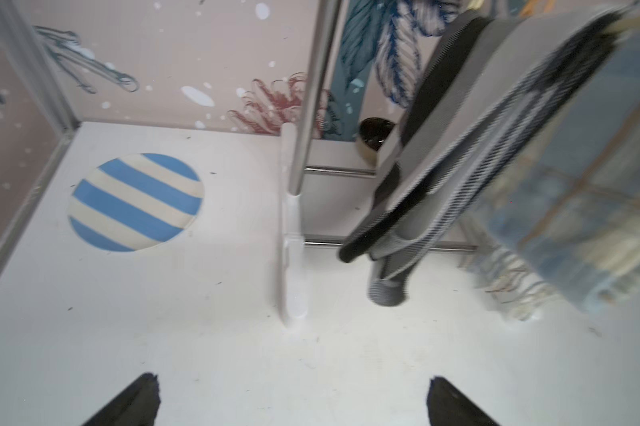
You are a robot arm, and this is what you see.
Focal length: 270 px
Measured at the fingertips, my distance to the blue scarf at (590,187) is 0.352 m.
